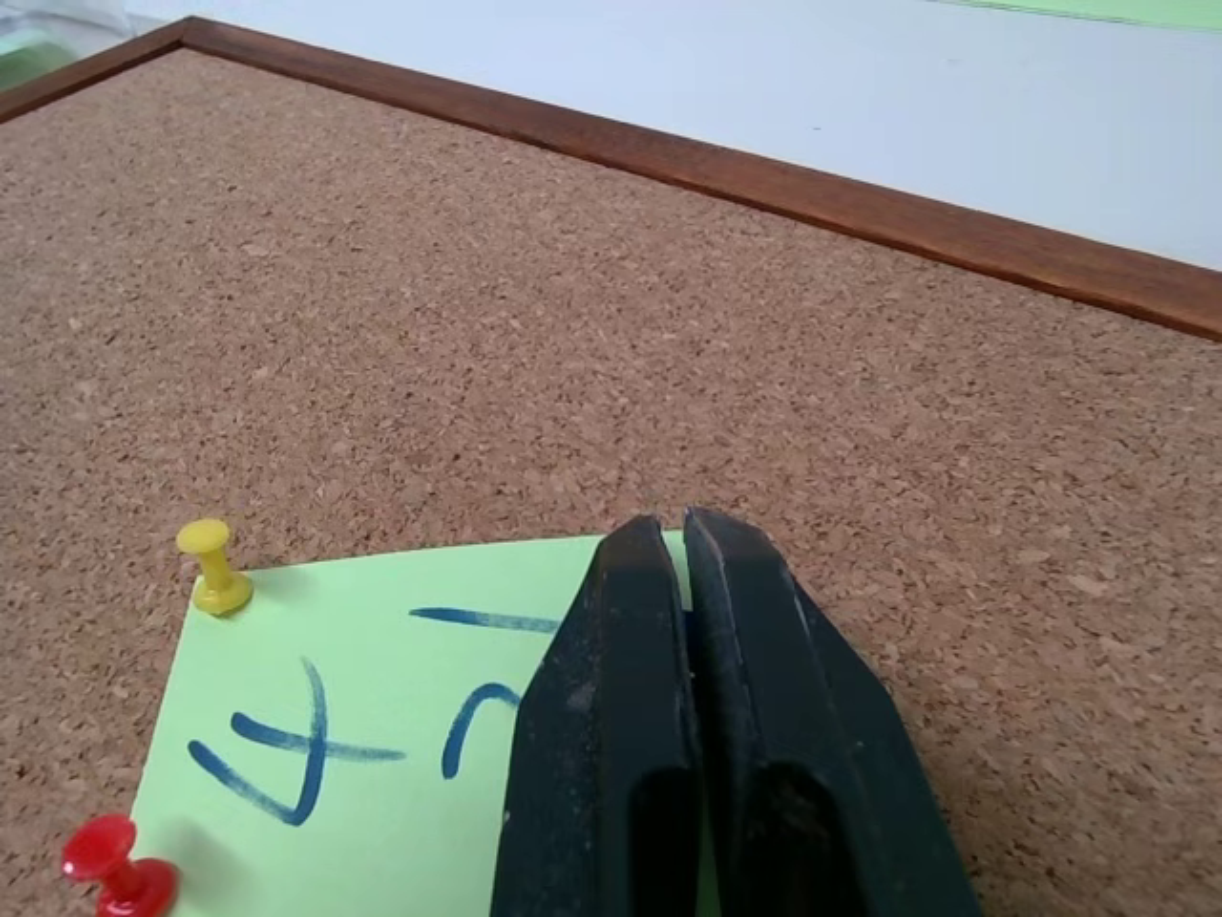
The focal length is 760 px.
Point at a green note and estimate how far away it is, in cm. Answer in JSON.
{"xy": [329, 753], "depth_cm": 9.6}
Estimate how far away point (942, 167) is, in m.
0.197
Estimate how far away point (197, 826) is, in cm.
9.1
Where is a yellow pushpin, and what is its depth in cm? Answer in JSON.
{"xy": [222, 593], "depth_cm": 10.9}
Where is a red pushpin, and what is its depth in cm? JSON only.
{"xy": [138, 889], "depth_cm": 8.3}
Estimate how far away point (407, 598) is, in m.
0.110
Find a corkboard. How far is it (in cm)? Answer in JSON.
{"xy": [350, 325], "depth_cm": 15.4}
